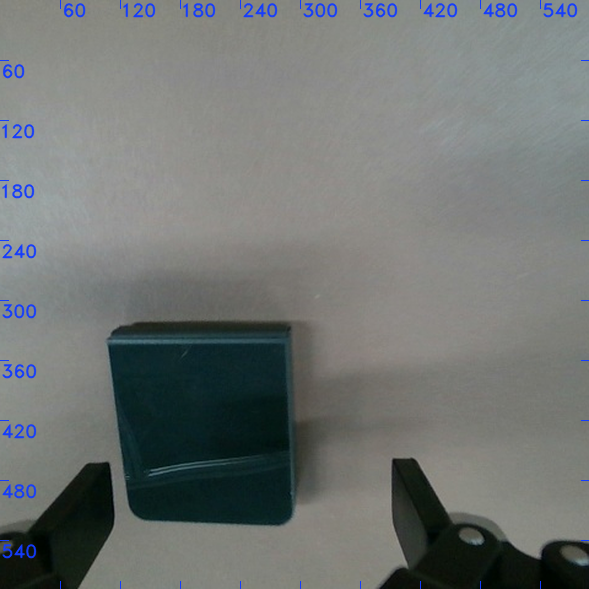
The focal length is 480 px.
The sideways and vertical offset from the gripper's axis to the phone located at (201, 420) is 0.8 inches to the left and 0.4 inches up.
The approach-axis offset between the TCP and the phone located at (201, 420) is 0.8 inches.
